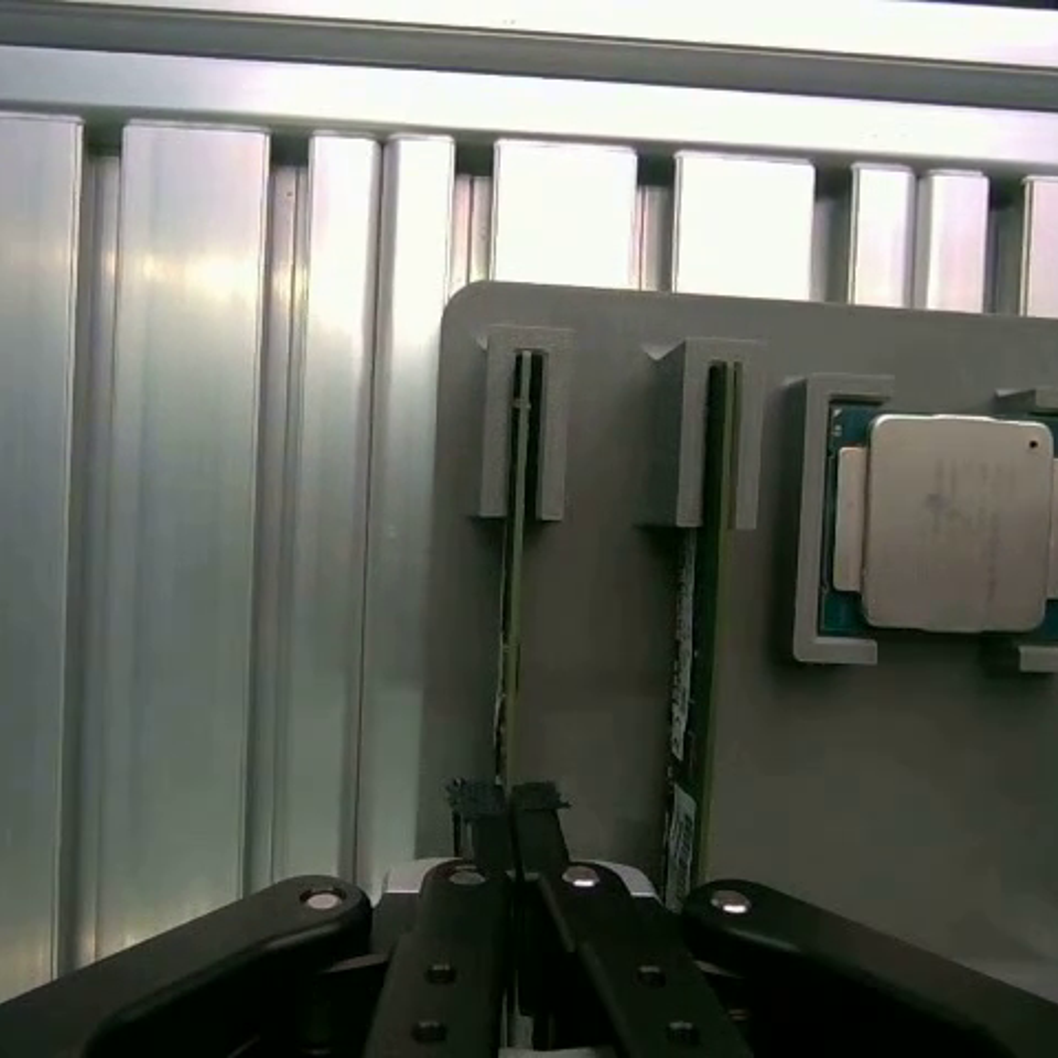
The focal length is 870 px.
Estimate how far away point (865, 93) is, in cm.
19.5
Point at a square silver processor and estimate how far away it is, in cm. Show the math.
Pixel: (959, 483)
Edges: (955, 632), (960, 418)
Span in pixels = sqrt((960 - 955)**2 + (632 - 418)**2) = 214 px
Actual span ~ 4.3 cm
Depth = focal length * actual span / span in pixels = 870 * 4.3 / 214 = 17.5 cm
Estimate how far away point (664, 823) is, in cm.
18.3
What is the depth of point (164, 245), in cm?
18.6
